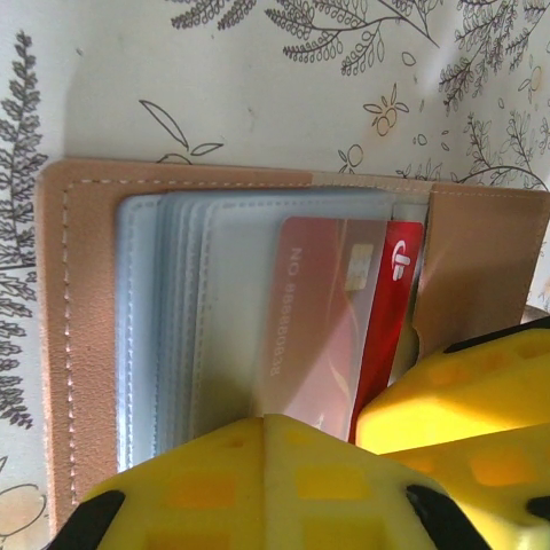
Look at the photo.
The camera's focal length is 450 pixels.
* **tip-to-tan cover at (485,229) offset:** Right by 0.072 meters, up by 0.023 meters and forward by 0.066 meters
* **measured fingertip distance to the red credit card at (327,262):** 0.039 meters
